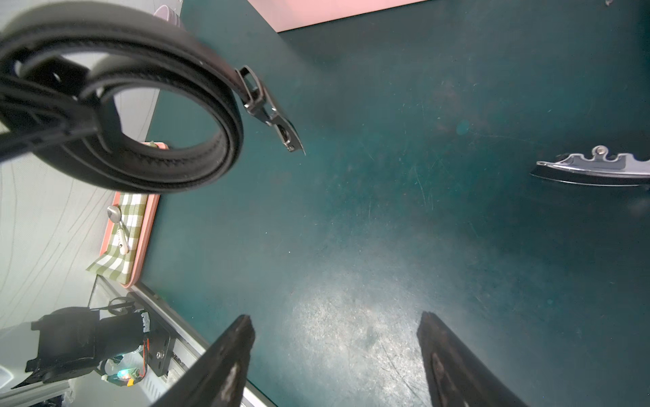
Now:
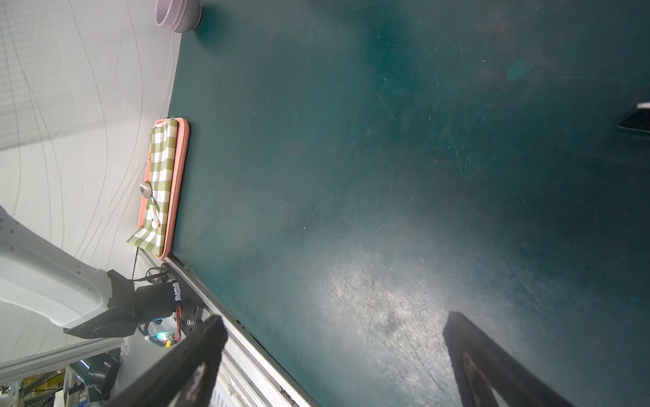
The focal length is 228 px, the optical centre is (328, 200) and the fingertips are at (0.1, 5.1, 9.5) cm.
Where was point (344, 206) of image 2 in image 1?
[327, 232]
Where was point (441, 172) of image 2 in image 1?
[409, 203]
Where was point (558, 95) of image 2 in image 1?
[491, 148]
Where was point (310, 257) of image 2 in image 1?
[294, 280]
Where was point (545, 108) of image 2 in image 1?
[483, 157]
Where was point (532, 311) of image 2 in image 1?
[482, 317]
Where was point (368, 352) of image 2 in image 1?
[349, 367]
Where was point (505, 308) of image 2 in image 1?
[463, 316]
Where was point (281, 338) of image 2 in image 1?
[262, 363]
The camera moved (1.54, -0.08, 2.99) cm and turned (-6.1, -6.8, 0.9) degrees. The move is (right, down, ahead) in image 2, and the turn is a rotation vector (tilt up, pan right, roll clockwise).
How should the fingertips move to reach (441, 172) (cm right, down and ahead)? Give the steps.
Same point in image 1: (409, 203)
Lens distortion: small
Corrected for the turn = (409, 203) rotated by (6.1, 6.8, -0.9) degrees = (441, 177)
Disparity in y = 177 - 172 = 5 px, too small to triangulate
Estimated depth ≈ 20.0 cm
Right of the camera ≈ 9.9 cm
Down from the camera ≈ -2.3 cm
From the fingertips = (right, down, depth) - fingertips = (9.9, -2.3, 20.0) - (0.1, 5.1, 9.5) = (9.8, -7.4, 10.5) cm
If I closed now, would that point be between the fingertips? no
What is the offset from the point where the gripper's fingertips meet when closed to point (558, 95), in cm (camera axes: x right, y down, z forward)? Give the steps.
Same point in image 1: (491, 148)
Lens distortion: small
Corrected for the turn = (491, 148) rotated by (6.1, 6.8, -0.9) degrees = (541, 112)
Disparity in x = 541 - 558 = -17 px
Pixels from centre = 541 - 328 = 213 px
Depth = (focal length * move right - pixels from centre * move ahead) / disparity = (228 * 1.54 - 213 * 2.99) / (-17) = (351.12 - 636.87) / (-17) = -285.75 / (-17) = 16.8 cm
Right of the camera ≈ 17.0 cm
Down from the camera ≈ -7.2 cm
From the fingertips = (right, down, depth) - fingertips = (17.0, -7.2, 16.8) - (0.1, 5.1, 9.5) = (16.9, -12.3, 7.3) cm
If I closed now, would that point be between the fingertips? no
